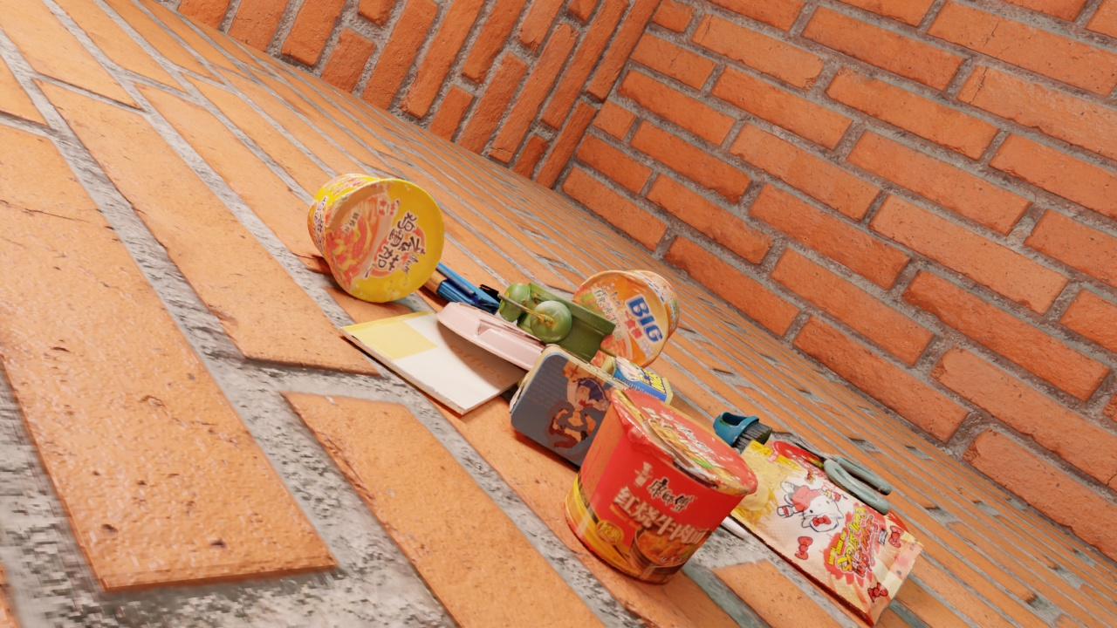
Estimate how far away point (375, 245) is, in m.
0.848
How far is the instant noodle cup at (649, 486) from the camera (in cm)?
65.9
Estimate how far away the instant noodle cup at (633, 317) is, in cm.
117.4
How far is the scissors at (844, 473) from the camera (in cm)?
103.3
